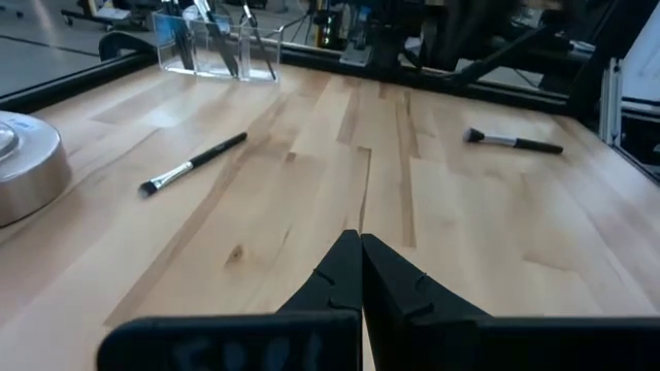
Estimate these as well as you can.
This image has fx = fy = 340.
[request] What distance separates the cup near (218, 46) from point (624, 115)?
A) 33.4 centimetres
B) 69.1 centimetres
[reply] B) 69.1 centimetres
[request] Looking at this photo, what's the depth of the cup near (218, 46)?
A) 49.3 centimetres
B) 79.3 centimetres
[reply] A) 49.3 centimetres
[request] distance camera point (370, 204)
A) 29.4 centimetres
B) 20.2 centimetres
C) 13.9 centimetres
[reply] A) 29.4 centimetres
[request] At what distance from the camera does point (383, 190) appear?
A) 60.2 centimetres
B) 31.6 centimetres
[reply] B) 31.6 centimetres
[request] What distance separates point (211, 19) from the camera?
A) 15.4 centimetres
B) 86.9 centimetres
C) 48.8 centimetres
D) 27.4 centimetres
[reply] C) 48.8 centimetres
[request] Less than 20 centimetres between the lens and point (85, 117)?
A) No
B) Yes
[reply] A) No
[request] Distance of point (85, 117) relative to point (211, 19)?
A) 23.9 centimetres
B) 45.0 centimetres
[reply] A) 23.9 centimetres
